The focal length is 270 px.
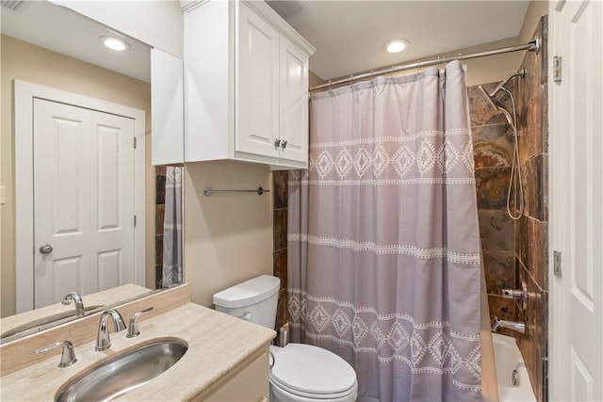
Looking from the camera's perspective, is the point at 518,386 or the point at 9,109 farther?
the point at 518,386

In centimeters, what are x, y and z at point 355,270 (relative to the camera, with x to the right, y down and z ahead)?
(36, 46, 177)

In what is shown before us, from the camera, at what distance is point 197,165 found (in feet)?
4.75

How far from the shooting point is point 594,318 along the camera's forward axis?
0.84 metres

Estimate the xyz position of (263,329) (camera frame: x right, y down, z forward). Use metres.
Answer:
(-0.16, 0.52, 1.08)

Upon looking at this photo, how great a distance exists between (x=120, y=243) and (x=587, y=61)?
185 centimetres

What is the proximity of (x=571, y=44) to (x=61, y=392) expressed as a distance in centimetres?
206

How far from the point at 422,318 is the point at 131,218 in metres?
1.58

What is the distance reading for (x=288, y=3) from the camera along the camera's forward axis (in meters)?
1.51

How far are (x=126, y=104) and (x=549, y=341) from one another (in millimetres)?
2102

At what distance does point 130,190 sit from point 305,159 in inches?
40.5

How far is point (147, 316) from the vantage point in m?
1.18

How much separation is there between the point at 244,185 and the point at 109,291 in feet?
3.06

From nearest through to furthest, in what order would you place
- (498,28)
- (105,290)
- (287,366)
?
(105,290), (287,366), (498,28)

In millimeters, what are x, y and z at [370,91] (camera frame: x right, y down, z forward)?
(449, -708, 1726)

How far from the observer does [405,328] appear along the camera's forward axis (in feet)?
5.23

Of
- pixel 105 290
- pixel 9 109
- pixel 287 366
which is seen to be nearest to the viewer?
pixel 9 109

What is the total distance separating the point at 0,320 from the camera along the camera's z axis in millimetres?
854

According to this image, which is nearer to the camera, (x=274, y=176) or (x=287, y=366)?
(x=287, y=366)

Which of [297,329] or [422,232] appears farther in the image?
[297,329]

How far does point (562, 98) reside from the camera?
107cm

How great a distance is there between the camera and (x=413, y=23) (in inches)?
67.1

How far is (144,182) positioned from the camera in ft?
3.94
